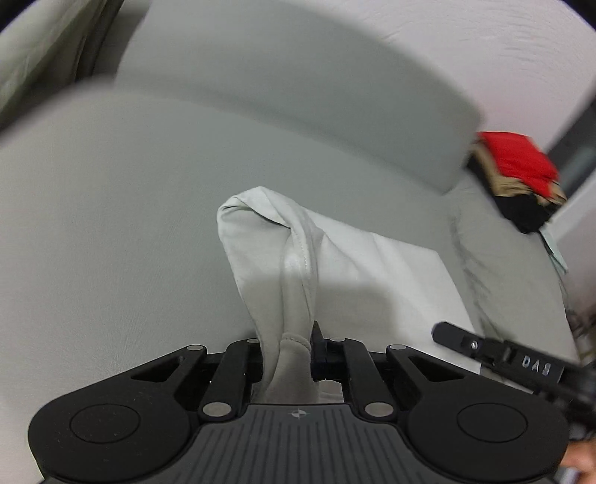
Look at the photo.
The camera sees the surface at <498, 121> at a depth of 579 mm.
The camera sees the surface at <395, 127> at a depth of 511 mm.
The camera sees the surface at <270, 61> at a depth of 425 mm.
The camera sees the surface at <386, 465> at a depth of 39 mm.
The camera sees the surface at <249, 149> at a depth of 361 mm.
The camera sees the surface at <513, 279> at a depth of 398 mm.
